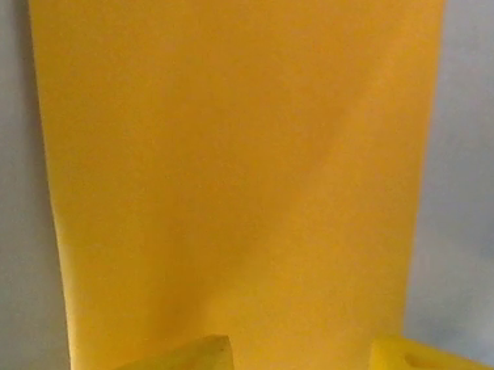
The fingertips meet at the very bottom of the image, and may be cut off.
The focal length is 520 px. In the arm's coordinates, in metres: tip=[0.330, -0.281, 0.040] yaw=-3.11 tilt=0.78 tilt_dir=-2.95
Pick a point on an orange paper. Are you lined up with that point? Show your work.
Orange paper: at (240, 118)
Spot straight below the gripper: (233, 316)
Error right in the picture ~ 0.004 m
Error up in the picture ~ 0.042 m
Picture right, in the arm's axes = (cos(yaw), sin(yaw)) = (cos(-3.11), sin(-3.11)) = (-1.000, -0.032)
Picture up, in the arm's axes = (-sin(yaw), cos(yaw)) = (0.032, -1.000)
Move = error right * picture right + error up * picture up = 0.004 * (-1.000, -0.032) + 0.042 * (0.032, -1.000) = (-0.003, -0.042) m
Goal = tip + move = (0.330, -0.281) + (-0.003, -0.042) = (0.327, -0.323) m
Length of the move = sqrt((-0.003)**2 + (-0.042)**2) = 0.042 m
Lined up (within 0.02 m)? 0.042 >= 0.02, so no
